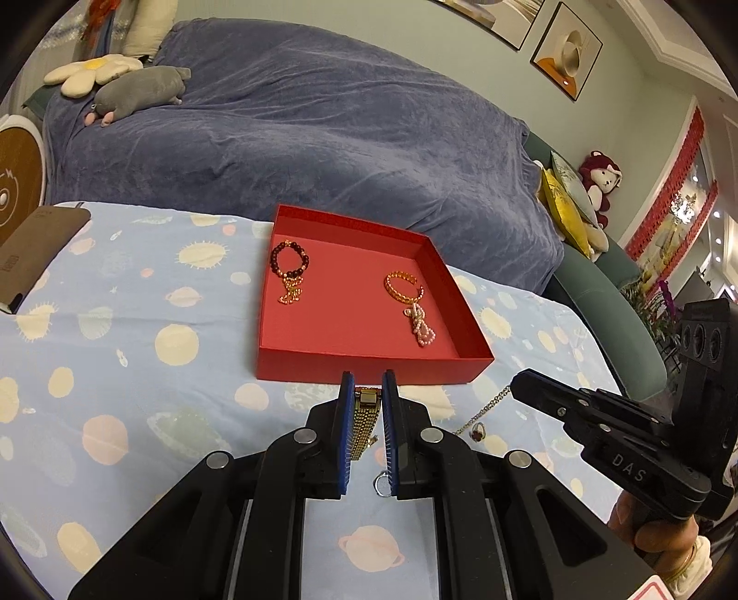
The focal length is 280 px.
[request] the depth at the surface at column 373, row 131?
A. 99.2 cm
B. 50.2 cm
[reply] A
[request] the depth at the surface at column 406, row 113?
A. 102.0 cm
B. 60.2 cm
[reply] A
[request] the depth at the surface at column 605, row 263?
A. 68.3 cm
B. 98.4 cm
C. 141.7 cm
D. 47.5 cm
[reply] C
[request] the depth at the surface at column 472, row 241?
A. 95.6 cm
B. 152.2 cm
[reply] A
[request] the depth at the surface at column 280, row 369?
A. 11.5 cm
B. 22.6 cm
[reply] B
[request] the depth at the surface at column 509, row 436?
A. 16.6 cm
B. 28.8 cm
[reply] B
